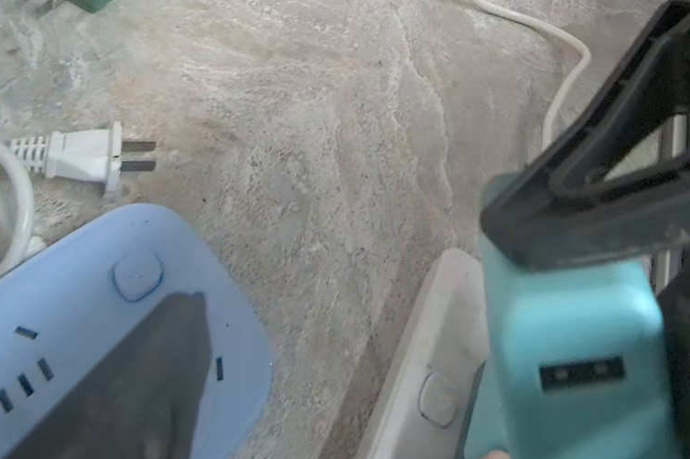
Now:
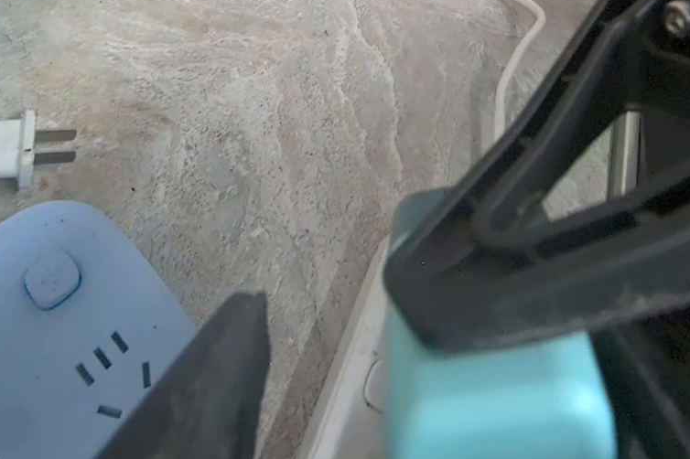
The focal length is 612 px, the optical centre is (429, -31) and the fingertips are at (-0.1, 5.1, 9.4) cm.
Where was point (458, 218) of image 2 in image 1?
[537, 182]
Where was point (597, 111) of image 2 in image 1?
[648, 108]
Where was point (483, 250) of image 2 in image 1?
[559, 199]
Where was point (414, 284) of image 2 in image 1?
[506, 222]
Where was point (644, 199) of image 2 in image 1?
[685, 161]
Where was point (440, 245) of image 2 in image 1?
[525, 199]
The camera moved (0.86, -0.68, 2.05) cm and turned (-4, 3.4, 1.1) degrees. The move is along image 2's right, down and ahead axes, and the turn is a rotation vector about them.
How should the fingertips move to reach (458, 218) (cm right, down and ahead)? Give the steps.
Match in image 1: (537, 182)
Lens distortion: small
Corrected for the turn = (537, 182) rotated by (4, -3.4, -1.1) degrees = (502, 132)
Parallax in y = 132 - 218 = -86 px
Pixels from centre = 132 - (-31) = 163 px
Depth = (focal length × move down - pixels from centre × move ahead) / parallax = (612 × (-0.68) - 163 × 2.05) / (-86) = (-416.16 - 334.15) / (-86) = -750.31 / (-86) = 8.7 cm
Right of the camera ≈ 0.4 cm
Down from the camera ≈ 3.3 cm
From the fingertips = (right, down, depth) - fingertips = (0.4, 3.3, 8.7) - (-0.1, 5.1, 9.4) = (0.5, -1.8, -0.7) cm
Between the fingers? no
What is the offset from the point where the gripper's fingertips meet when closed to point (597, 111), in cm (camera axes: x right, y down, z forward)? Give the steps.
Match in image 1: (648, 108)
Lens distortion: small
Corrected for the turn = (648, 108) rotated by (4, -3.4, -1.1) degrees = (607, 58)
Parallax in y = 58 - 111 = -53 px
Pixels from centre = 58 - (-31) = 89 px
Depth = (focal length × move down - pixels from centre × move ahead) / parallax = (612 × (-0.68) - 89 × 2.05) / (-53) = (-416.16 - 182.45) / (-53) = -598.61 / (-53) = 11.3 cm
Right of the camera = (x - centre x) × depth / focal length = (597 - 429) × 11.3 / 612 = 3.1 cm
Down from the camera = (y - centre y) × depth / focal length = (111 - (-31)) × 11.3 / 612 = 2.6 cm
From the fingertips = (right, down, depth) - fingertips = (3.1, 2.6, 11.3) - (-0.1, 5.1, 9.4) = (3.2, -2.5, 1.9) cm
Between the fingers? no
